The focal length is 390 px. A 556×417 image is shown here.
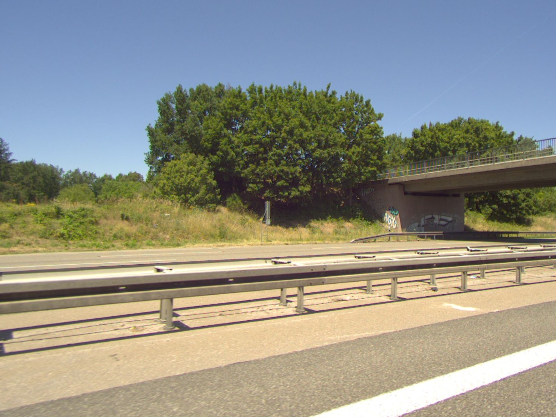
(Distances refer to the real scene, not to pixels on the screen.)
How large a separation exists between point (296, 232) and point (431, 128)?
101 feet

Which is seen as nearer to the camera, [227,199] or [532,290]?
[532,290]

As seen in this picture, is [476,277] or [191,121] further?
[191,121]

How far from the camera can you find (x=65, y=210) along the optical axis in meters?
25.3

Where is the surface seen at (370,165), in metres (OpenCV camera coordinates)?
(9.79, -4.42, 40.96)

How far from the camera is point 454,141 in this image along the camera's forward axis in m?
53.7

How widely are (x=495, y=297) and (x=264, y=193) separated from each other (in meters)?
31.1

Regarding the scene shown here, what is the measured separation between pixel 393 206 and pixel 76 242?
32.3 meters

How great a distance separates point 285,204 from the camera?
1623 inches

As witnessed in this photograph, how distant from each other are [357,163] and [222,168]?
47.3 ft

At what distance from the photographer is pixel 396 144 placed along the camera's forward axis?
69.7m

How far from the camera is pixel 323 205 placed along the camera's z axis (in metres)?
43.0

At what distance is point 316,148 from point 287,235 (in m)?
10.4

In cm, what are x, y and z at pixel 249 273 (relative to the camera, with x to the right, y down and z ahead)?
(-37, 83, 519)

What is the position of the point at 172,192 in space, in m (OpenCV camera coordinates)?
(-9.80, -1.42, 36.12)

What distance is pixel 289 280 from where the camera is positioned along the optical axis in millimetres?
5463

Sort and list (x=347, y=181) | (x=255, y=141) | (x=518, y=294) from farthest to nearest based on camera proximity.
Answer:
(x=347, y=181) → (x=255, y=141) → (x=518, y=294)

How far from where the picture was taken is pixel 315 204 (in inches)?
1681

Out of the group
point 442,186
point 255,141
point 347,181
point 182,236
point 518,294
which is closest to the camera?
point 518,294

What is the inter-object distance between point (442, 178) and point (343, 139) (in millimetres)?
10778

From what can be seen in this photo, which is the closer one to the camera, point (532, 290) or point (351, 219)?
point (532, 290)

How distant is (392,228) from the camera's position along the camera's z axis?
40793mm

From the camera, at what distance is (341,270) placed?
19.5 ft
